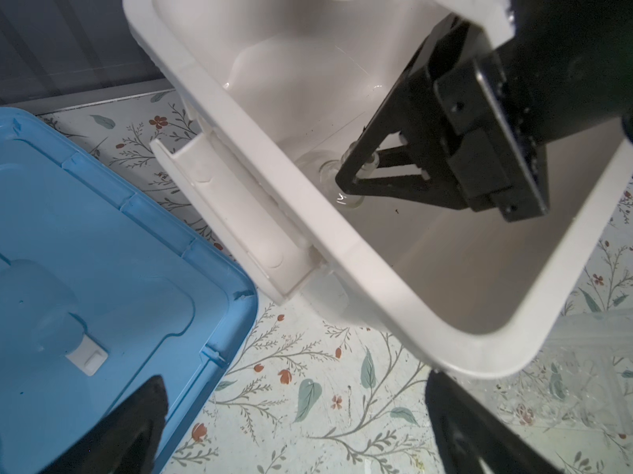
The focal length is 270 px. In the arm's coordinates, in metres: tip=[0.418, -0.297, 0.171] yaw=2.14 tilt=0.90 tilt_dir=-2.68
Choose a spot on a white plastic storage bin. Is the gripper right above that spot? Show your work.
White plastic storage bin: at (282, 71)
Spot straight below the gripper: (270, 377)
Error right in the picture ~ -0.003 m
Error up in the picture ~ 0.238 m
Picture right, in the arm's axes = (cos(yaw), sin(yaw)) = (cos(2.14), sin(2.14)) = (-0.539, 0.842)
Picture up, in the arm's axes = (-sin(yaw), cos(yaw)) = (-0.842, -0.539)
Move = error right * picture right + error up * picture up = -0.003 * (-0.539, 0.842) + 0.238 * (-0.842, -0.539) = (-0.199, -0.131) m
New position = tip + move = (0.418, -0.297) + (-0.199, -0.131) = (0.219, -0.428) m
Distance to move = sqrt((-0.199)**2 + (-0.131)**2) = 0.238 m
Lined up (within 0.02 m)? 0.238 >= 0.02, so no
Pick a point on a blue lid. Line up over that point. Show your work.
Blue lid: at (87, 269)
Spot straight below the gripper: (270, 377)
Error right in the picture ~ -0.165 m
Error up in the picture ~ 0.082 m
Picture right, in the arm's axes = (cos(yaw), sin(yaw)) = (cos(2.14), sin(2.14)) = (-0.539, 0.842)
Picture up, in the arm's axes = (-sin(yaw), cos(yaw)) = (-0.842, -0.539)
Move = error right * picture right + error up * picture up = -0.165 * (-0.539, 0.842) + 0.082 * (-0.842, -0.539) = (0.020, -0.183) m
New position = tip + move = (0.418, -0.297) + (0.020, -0.183) = (0.438, -0.480) m
Distance to move = sqrt(0.020**2 + (-0.183)**2) = 0.184 m
Lined up to begin with (within 0.02 m)? 0.184 >= 0.02, so no
